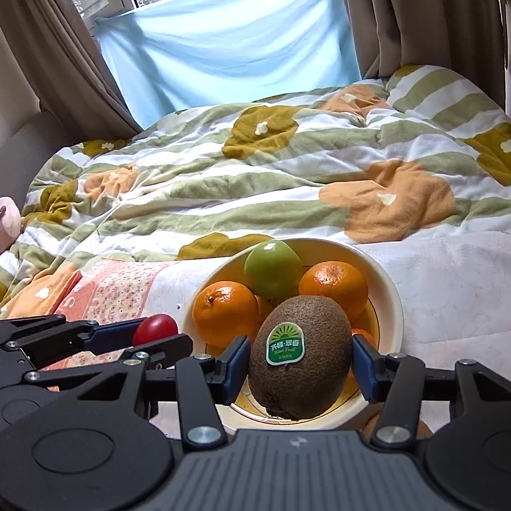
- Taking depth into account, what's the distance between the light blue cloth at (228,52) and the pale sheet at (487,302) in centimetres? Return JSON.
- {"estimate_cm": 142.9}
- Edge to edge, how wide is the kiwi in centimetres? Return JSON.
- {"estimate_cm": 4.0}
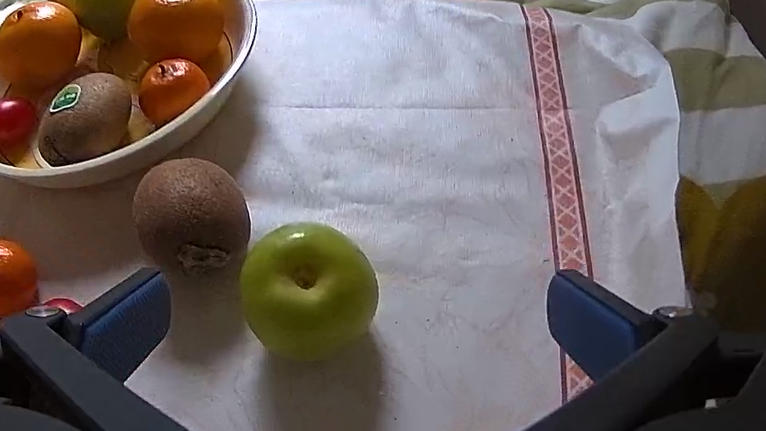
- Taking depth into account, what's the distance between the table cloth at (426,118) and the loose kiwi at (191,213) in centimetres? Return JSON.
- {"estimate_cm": 13.9}
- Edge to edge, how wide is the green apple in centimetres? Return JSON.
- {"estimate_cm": 5.0}
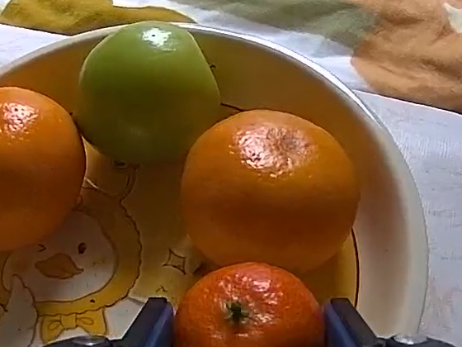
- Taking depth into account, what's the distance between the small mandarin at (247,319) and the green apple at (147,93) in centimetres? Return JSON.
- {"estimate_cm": 11.2}
